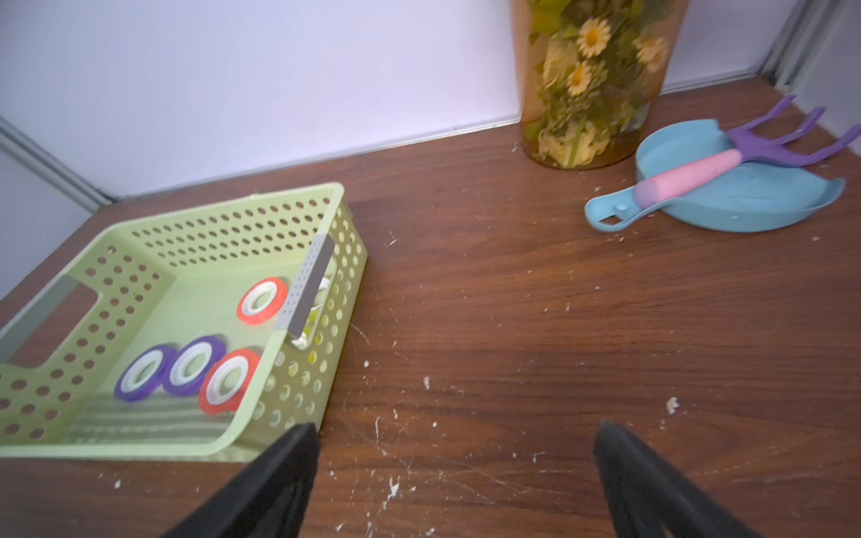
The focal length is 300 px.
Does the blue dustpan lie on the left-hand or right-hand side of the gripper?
Right.
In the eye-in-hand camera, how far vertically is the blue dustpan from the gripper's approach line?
Up: 1.0 inches.
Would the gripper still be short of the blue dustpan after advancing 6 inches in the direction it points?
Yes.
